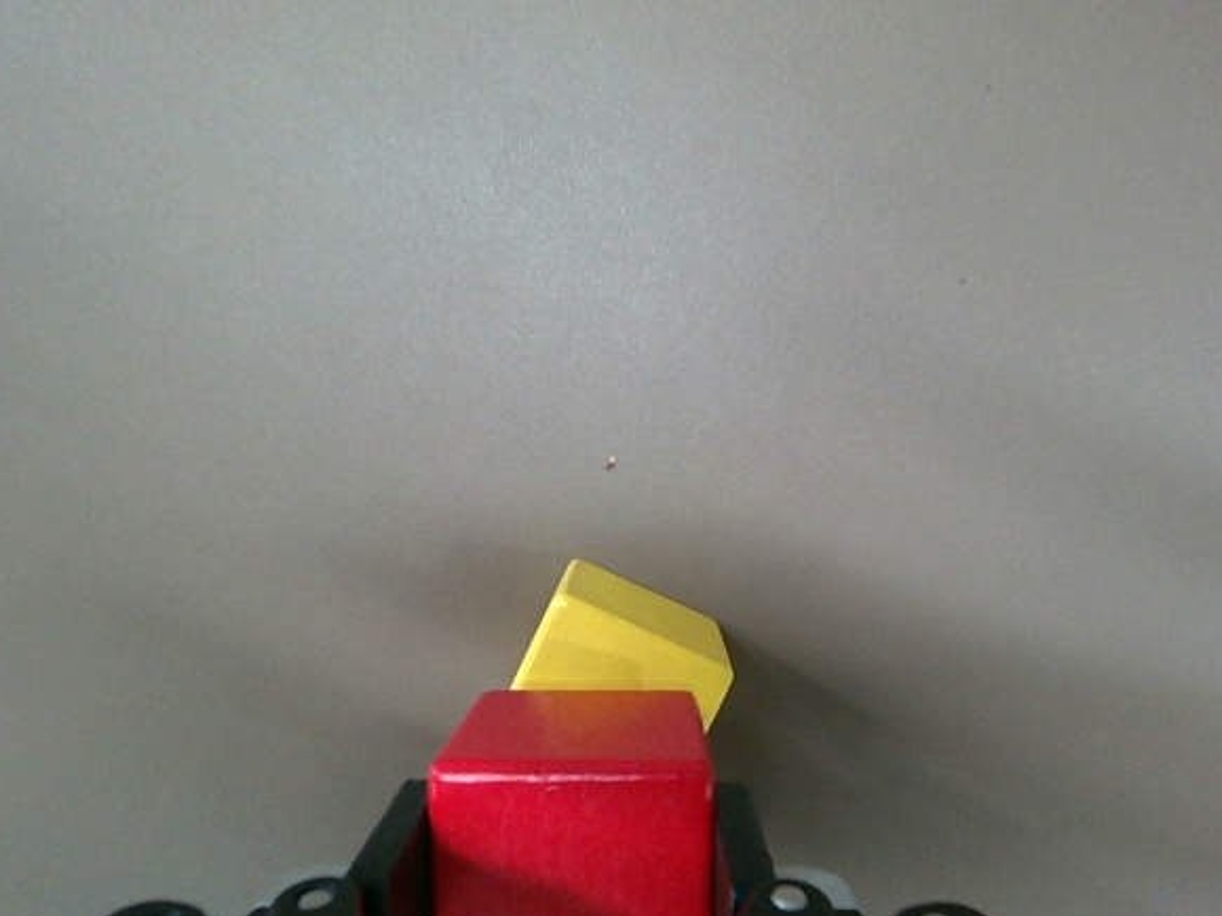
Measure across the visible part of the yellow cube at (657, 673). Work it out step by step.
Physical size: about 5.0 cm
Edges: (540, 619), (722, 703)
Size in the image = sqrt((722 - 540)^2 + (703 - 619)^2) = 200 px
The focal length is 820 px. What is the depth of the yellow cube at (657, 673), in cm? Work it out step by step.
Distance = focal length * physical size / size in the image = 820 * 5.0 / 200 = 20.5 cm
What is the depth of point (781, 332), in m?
0.239
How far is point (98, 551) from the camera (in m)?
0.252
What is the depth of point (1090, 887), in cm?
26.4
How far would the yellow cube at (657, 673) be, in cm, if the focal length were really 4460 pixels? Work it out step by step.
Distance = focal length * physical size / size in the image = 4460 * 5.0 / 200 = 111.5 cm
